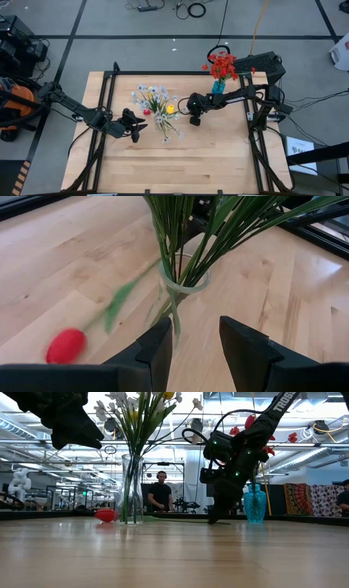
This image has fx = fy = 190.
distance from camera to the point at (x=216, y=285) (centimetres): 36.4
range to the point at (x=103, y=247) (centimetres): 35.6
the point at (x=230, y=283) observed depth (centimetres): 37.7
